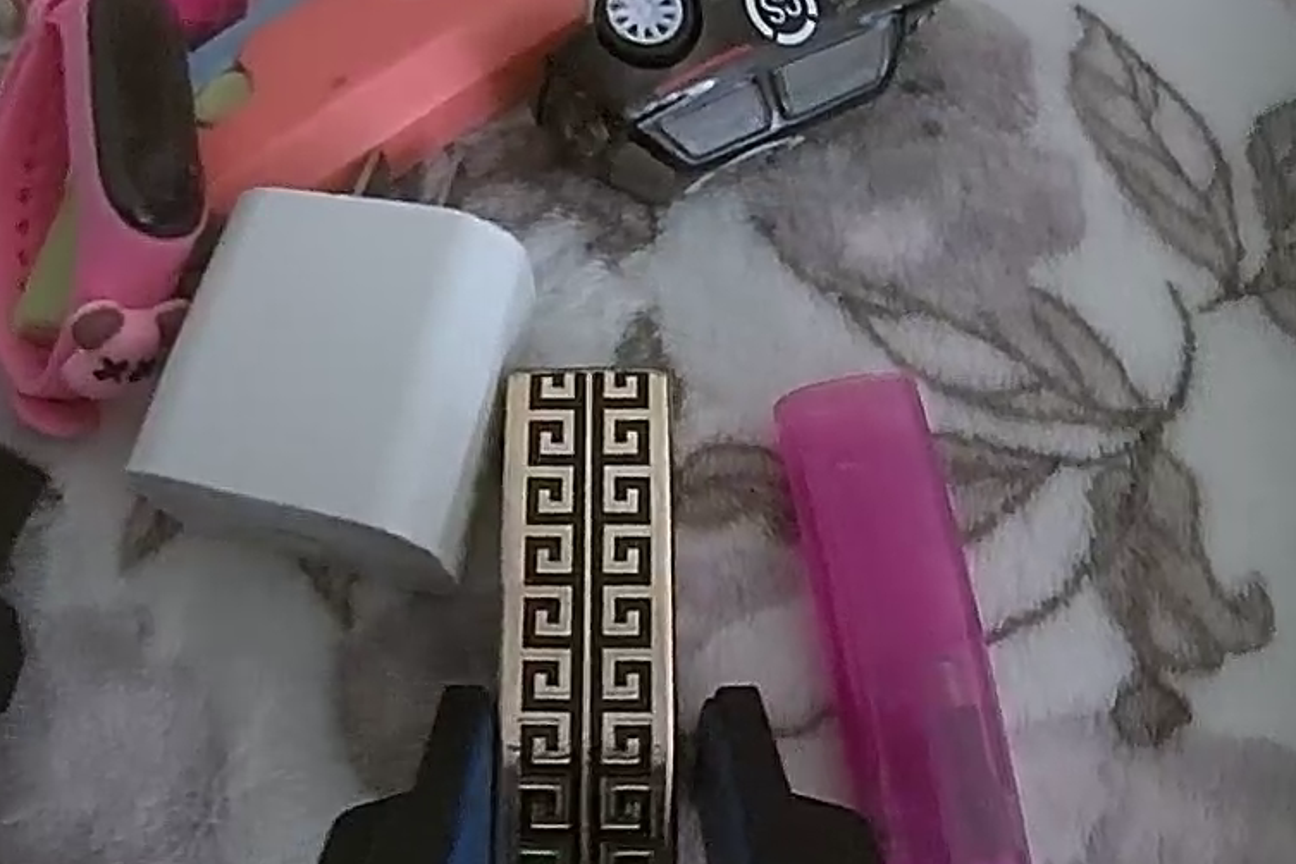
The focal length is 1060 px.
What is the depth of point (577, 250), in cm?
15.2
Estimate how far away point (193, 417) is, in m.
0.120
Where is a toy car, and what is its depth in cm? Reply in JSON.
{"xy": [777, 37], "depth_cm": 13.1}
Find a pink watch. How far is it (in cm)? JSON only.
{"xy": [88, 191], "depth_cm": 12.2}
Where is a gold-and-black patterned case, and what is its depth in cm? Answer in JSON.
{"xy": [587, 604], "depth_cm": 11.9}
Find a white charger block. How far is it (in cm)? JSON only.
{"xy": [346, 415], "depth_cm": 11.8}
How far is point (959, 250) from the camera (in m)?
0.146
